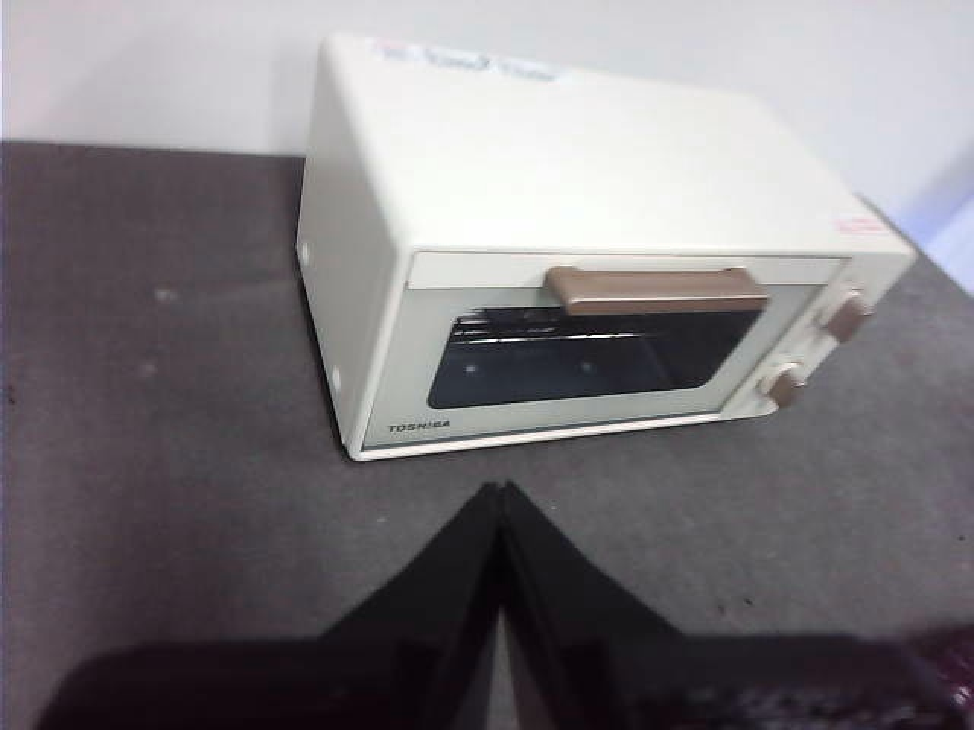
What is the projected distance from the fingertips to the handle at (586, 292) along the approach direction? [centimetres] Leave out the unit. 23.2
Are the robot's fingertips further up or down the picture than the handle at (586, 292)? down
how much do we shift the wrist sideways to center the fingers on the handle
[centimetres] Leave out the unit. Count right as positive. 4.3
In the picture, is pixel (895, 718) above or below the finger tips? below
